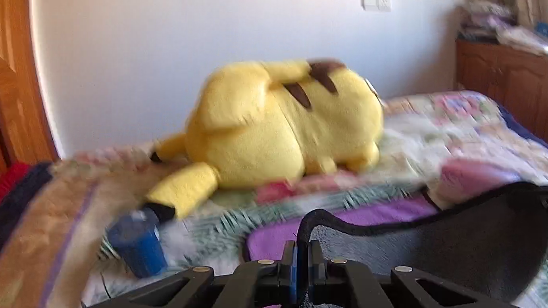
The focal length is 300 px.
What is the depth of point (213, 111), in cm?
43.8
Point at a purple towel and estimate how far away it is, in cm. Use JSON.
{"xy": [265, 243], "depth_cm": 36.4}
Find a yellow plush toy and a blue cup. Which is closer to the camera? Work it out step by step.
Yellow plush toy: at (263, 123), depth ≈ 49.1 cm
Blue cup: at (133, 236), depth ≈ 28.8 cm
Comparison: 28.8 < 49.1
Closer to the camera: blue cup
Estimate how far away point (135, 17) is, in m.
1.132
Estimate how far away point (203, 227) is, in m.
0.404
